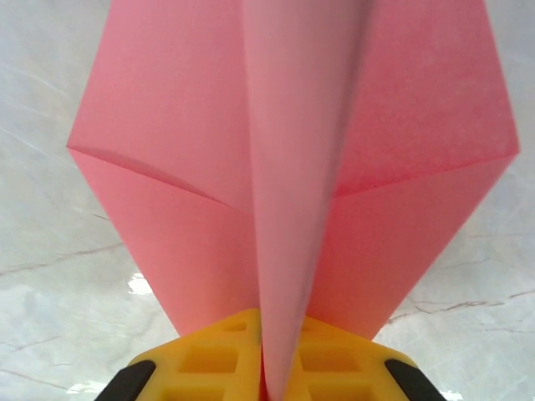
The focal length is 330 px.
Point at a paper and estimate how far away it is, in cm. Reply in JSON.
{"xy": [206, 95], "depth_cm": 8.3}
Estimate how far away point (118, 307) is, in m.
0.107
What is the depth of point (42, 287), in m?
0.107
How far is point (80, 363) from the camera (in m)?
0.115
